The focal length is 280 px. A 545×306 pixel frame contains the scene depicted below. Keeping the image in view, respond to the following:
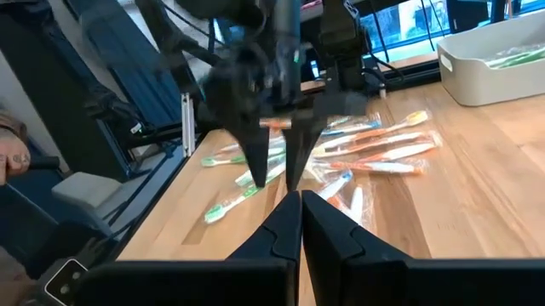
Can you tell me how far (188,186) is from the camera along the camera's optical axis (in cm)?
49.3

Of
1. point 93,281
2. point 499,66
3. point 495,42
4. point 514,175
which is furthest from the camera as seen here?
point 495,42

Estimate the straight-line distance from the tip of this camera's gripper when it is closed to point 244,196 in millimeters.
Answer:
316

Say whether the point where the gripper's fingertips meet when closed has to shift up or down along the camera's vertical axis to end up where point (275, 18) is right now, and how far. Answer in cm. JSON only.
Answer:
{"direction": "up", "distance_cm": 14.4}

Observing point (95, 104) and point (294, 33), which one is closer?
point (294, 33)

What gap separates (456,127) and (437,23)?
3.445 meters

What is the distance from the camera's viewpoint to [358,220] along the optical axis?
1.032 ft

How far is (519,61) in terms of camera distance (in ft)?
1.302

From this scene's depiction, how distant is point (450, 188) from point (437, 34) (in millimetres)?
3559

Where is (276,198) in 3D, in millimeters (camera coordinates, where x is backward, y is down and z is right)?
(-392, 65, -2)

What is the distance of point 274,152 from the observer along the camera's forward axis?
476 millimetres

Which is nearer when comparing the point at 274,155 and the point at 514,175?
the point at 514,175

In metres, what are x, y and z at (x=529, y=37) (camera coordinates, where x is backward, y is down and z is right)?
(-0.465, -0.198, 0.430)

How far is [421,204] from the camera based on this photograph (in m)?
0.307

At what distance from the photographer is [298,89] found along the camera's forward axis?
274mm

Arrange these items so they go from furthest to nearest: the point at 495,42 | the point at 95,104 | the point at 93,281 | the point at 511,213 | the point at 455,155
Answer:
the point at 95,104 → the point at 495,42 → the point at 455,155 → the point at 511,213 → the point at 93,281

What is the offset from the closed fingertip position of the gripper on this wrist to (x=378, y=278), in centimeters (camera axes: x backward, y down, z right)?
(6.7, 0.1, 0.5)

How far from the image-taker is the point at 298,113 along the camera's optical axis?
263mm

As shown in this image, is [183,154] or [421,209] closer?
[421,209]

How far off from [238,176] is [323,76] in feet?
1.293

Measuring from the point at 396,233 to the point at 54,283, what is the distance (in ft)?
1.296

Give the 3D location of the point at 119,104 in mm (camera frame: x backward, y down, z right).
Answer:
(-722, -130, -420)

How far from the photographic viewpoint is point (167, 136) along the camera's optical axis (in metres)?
0.734

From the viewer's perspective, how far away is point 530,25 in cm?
45.9

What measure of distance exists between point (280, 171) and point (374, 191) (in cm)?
15.0

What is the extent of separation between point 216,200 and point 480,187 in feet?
1.141

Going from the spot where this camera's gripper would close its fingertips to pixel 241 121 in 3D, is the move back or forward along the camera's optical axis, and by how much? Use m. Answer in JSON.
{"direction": "forward", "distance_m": 0.180}
